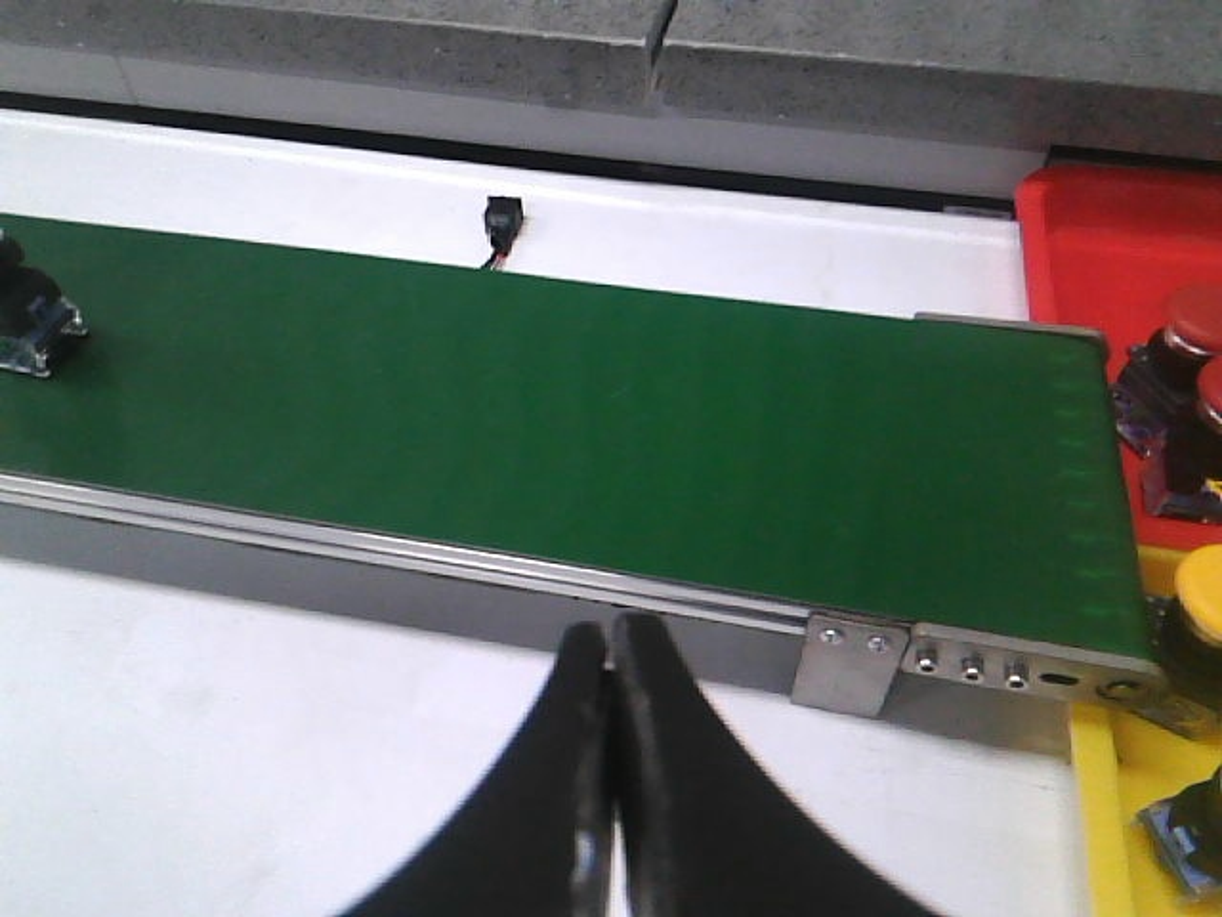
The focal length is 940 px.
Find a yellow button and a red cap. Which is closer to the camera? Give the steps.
Yellow button: pixel (1198, 577), depth ~ 31.2 cm
Red cap: pixel (1194, 306), depth ~ 39.3 cm
Depths: 31.2 < 39.3
Closer: yellow button
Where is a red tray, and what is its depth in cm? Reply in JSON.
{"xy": [1114, 237], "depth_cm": 53.2}
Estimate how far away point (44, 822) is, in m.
0.35
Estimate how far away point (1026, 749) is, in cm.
35.3
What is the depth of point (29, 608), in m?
0.41
